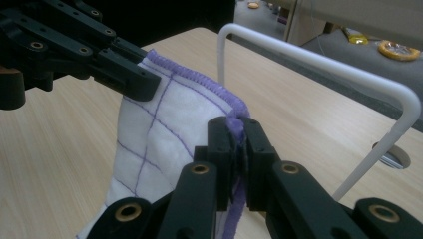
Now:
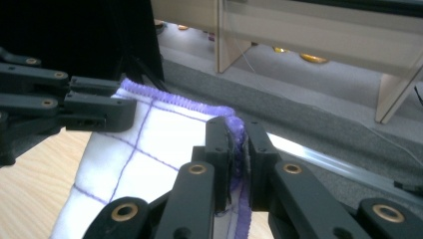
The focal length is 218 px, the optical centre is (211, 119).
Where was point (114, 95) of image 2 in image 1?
moved
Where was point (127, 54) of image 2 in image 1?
[201, 15]
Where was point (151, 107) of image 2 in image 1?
moved
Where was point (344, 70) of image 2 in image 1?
out of view
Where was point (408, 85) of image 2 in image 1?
out of view
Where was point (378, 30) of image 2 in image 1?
out of view
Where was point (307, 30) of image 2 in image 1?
[404, 12]
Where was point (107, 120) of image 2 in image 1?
moved
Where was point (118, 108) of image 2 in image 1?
moved
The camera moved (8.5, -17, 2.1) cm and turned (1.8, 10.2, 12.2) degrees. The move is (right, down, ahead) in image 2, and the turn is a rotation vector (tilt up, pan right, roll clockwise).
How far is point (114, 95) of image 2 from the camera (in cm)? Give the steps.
Match in image 1: it moved, so can't triangulate
Depth ≈ 14.3 cm
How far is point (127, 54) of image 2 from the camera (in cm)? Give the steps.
Match in image 1: (201, 15)
Lens distortion: small
With the camera's turn undone = (201, 15) rotated by (-1.8, -10.2, -12.2) degrees = (140, 29)
Parallax in y = 29 - 54 = -25 px
Pixels from centre = 29 - 119 = -90 px
Depth = (focal length × move down - pixels from centre × move ahead) / parallax = (218 × (-17) - (-90) × 2.1) / (-25) = (-3706 - (-189)) / (-25) = -3517 / (-25) = 140.7 cm
